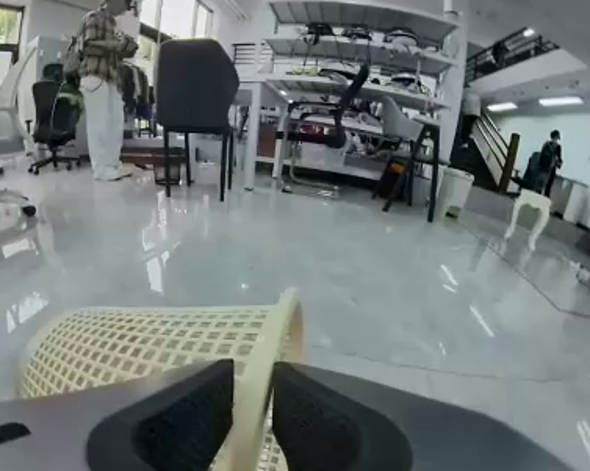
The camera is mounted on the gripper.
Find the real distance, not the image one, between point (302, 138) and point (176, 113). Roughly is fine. 913mm.
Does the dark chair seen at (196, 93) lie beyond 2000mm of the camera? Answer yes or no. No.
